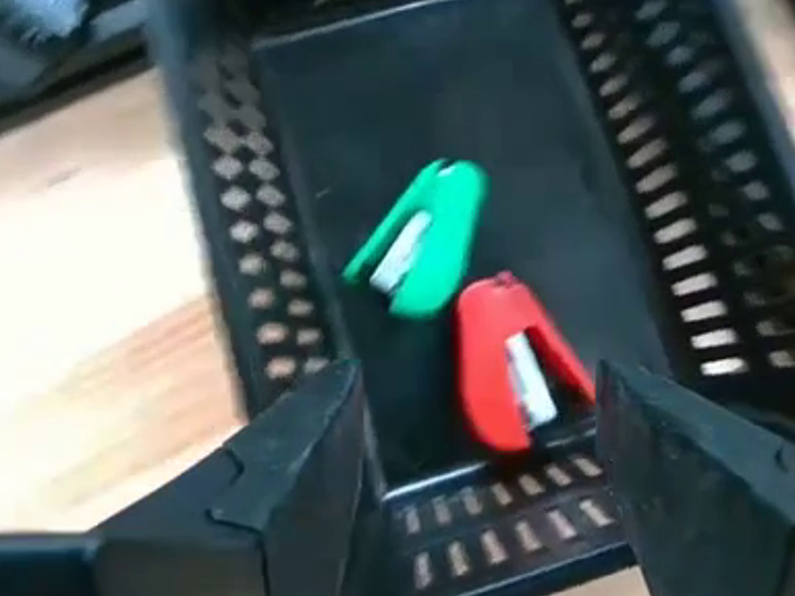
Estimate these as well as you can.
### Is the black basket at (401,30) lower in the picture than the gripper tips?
No.

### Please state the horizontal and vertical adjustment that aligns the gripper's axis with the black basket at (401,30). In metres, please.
Move the gripper 0.016 m left and 0.052 m up.

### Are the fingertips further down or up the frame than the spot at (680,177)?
In the frame, the fingertips appear further down.

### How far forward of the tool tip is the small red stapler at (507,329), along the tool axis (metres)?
0.048 m from the fingertips.

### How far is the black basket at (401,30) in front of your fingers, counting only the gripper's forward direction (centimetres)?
Roughly 10.1 cm ahead of the tips.

